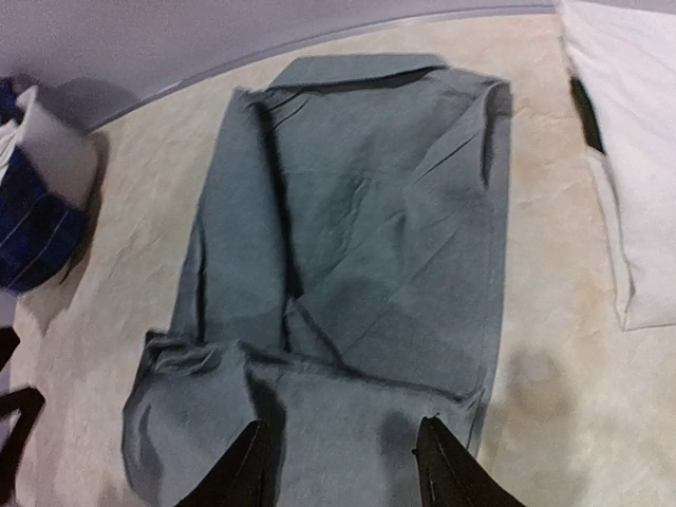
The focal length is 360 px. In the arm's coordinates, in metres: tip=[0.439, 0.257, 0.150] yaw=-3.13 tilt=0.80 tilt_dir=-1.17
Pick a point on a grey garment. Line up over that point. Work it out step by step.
Grey garment: pixel (339, 308)
Where the gripper would land: (409, 399)
Offset right in the picture ≈ -0.049 m
Offset up in the picture ≈ 0.057 m
Picture right, in the arm's axes = (cos(yaw), sin(yaw)) = (cos(-3.13), sin(-3.13)) = (-1.000, -0.012)
Picture up, in the arm's axes = (-sin(yaw), cos(yaw)) = (0.012, -1.000)
Move = offset right × picture right + offset up × picture up = -0.049 × (-1.000, -0.012) + 0.057 × (0.012, -1.000) = (0.050, -0.056) m
Target = tip + move = (0.439, 0.257) + (0.050, -0.056) = (0.489, 0.201) m
Distance to move = √(0.050² + (-0.056)²) = 0.075 m
Lined up to begin with (within 0.02 m)? 0.075 ≥ 0.02, so no
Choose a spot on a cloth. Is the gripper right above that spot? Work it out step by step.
Cloth: pixel (623, 58)
Where the gripper would land: (409, 399)
Offset right in the picture ≈ 0.188 m
Offset up in the picture ≈ 0.209 m
Picture right, in the arm's axes = (cos(yaw), sin(yaw)) = (cos(-3.13), sin(-3.13)) = (-1.000, -0.012)
Picture up, in the arm's axes = (-sin(yaw), cos(yaw)) = (0.012, -1.000)
Move = offset right × picture right + offset up × picture up = 0.188 × (-1.000, -0.012) + 0.209 × (0.012, -1.000) = (-0.185, -0.211) m
Target = tip + move = (0.439, 0.257) + (-0.185, -0.211) = (0.254, 0.046) m
Distance to move = √((-0.185)² + (-0.211)²) = 0.281 m
Lined up (within 0.02 m)? 0.281 ≥ 0.02, so no
